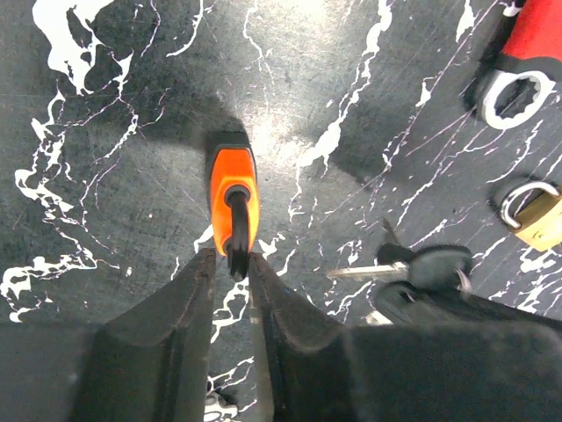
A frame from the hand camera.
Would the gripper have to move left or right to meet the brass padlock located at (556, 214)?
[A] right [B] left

A

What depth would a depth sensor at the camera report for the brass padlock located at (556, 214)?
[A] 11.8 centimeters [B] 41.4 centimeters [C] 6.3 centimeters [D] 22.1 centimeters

D

